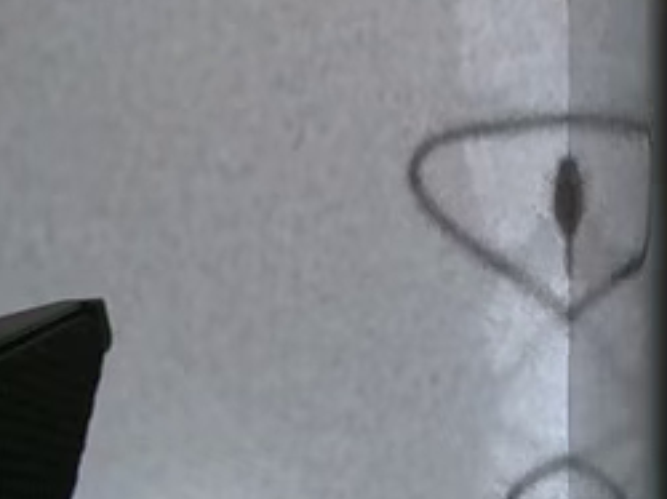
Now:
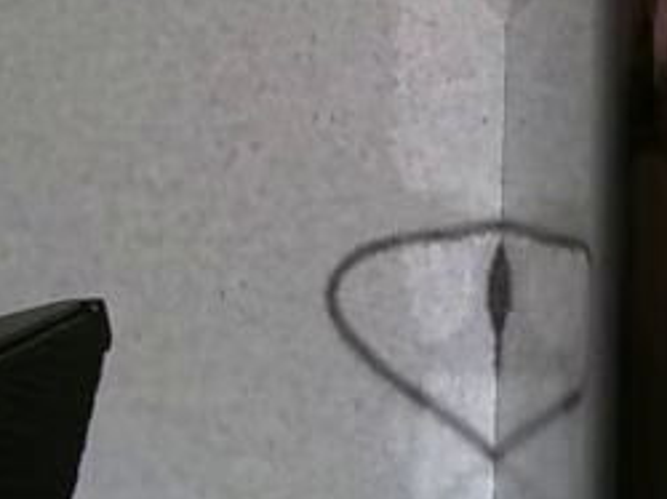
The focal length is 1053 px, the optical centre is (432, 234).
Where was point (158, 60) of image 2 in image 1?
[223, 43]
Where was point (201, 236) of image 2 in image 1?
[274, 217]
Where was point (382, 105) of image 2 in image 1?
[447, 81]
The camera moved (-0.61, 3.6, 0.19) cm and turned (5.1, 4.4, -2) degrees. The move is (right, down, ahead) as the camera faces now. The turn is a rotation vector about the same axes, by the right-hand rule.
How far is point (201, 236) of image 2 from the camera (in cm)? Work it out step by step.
Match in image 1: (274, 217)
Lens distortion: small
Without the rotation = (274, 217) rotated by (-5.1, -4.4, 2) degrees = (189, 304)
Disparity in y = 304 - 236 = 68 px
Pixels from centre = 304 - 234 = 70 px
Depth = (focal length × move down - pixels from centre × move ahead) / disparity = (1053 × 3.6 - 70 × 0.19) / 68 = (3790.8 - 13.3) / 68 = 3777.5 / 68 = 55.6 cm
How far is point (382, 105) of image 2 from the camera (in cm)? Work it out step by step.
Match in image 1: (447, 81)
Lens distortion: small
Without the rotation = (447, 81) rotated by (-5.1, -4.4, 2) degrees = (370, 175)
Disparity in y = 175 - 105 = 70 px
Pixels from centre = 175 - 234 = -59 px
Depth = (focal length × move down - pixels from centre × move ahead) / disparity = (1053 × 3.6 - (-59) × 0.19) / 70 = (3790.8 - (-11.21)) / 70 = 3802.01 / 70 = 54.3 cm
